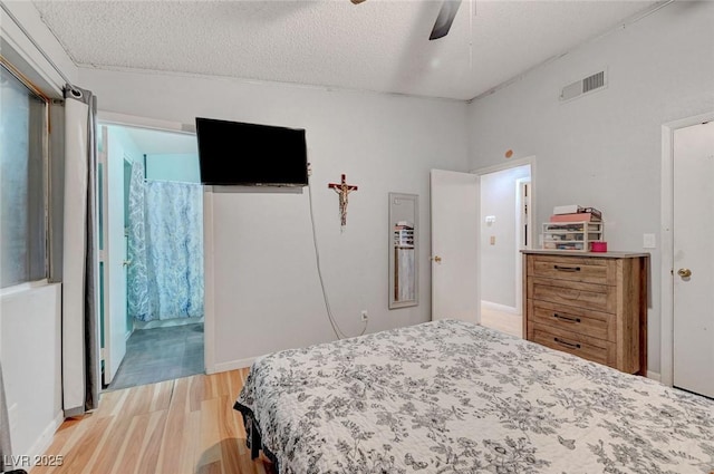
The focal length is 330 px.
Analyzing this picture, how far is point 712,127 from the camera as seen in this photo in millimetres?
2123

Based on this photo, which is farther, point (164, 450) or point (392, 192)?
point (392, 192)

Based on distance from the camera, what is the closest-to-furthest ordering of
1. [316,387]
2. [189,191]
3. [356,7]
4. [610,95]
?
[316,387], [356,7], [610,95], [189,191]

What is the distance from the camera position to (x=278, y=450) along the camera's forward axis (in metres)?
1.10

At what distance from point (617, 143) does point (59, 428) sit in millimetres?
4480

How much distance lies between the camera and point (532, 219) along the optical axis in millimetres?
3312

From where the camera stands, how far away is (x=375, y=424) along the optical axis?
1.04 m

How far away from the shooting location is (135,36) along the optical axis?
234 cm

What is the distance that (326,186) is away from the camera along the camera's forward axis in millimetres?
3283

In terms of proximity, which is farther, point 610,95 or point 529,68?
point 529,68

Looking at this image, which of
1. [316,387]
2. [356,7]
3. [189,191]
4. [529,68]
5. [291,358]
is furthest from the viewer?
[189,191]

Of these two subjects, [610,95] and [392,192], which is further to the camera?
[392,192]

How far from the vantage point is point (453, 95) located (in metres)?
3.76

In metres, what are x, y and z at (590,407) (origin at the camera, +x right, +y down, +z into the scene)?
(0.81, 0.59, 1.12)

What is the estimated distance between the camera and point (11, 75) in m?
1.80

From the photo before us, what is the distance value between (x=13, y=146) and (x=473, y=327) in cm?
292

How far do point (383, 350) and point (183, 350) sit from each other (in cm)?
270

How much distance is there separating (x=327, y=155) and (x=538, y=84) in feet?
7.16

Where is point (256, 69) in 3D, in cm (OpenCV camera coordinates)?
(-90, -149, 289)

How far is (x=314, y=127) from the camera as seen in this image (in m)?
3.24

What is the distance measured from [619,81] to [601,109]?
0.72 ft

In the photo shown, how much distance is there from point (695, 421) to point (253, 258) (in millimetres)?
2881

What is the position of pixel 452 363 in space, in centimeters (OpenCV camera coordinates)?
(45, 60, 154)
